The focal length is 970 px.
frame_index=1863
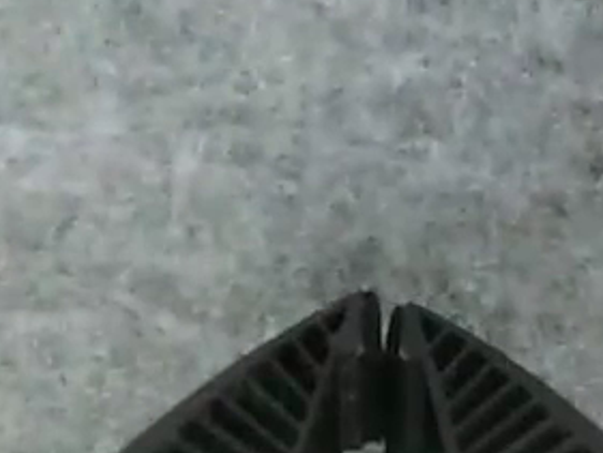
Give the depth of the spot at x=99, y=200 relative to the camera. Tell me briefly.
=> About 14.0 centimeters.
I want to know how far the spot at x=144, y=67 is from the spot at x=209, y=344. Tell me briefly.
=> 4.0 centimeters
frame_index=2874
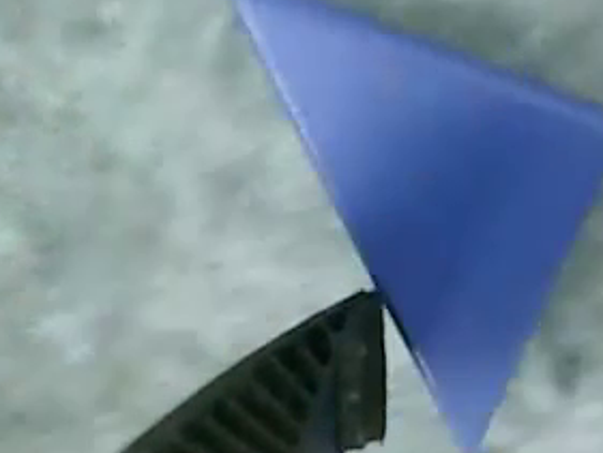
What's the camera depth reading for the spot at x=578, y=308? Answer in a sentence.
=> The depth is 13.6 centimeters.
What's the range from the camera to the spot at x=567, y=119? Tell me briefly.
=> About 11.8 centimeters from the camera.
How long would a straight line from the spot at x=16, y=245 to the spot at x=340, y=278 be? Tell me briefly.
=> About 4.8 centimeters, straight-line.
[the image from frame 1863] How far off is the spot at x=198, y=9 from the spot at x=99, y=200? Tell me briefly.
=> Around 3.0 centimeters.
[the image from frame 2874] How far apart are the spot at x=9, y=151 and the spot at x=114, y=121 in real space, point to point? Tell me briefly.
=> About 1.7 centimeters, straight-line.
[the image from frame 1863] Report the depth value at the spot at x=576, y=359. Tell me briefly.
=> Looks like 14.4 centimeters.
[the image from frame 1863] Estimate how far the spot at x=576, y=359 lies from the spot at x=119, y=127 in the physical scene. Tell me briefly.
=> 7.5 centimeters or so.
